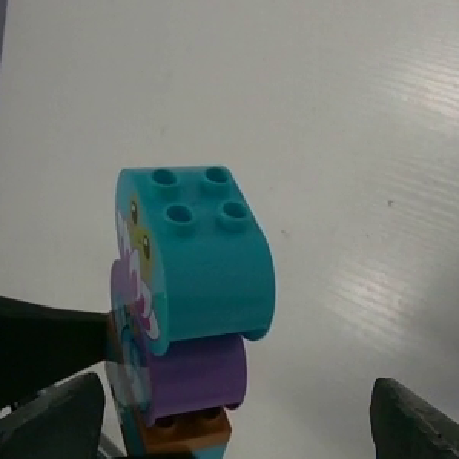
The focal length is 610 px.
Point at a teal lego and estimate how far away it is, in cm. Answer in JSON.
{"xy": [194, 250], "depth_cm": 16.2}
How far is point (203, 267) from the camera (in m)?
0.161
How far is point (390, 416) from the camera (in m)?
0.124
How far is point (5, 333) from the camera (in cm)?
22.2
